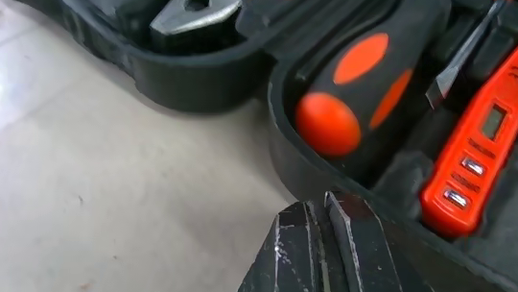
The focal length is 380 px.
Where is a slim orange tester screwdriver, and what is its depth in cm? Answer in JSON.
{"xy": [472, 158], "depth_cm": 11.7}
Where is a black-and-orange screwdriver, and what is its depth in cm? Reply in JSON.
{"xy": [351, 99], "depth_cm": 11.5}
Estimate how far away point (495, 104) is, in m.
0.131
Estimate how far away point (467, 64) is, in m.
0.143
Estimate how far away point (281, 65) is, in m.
0.118
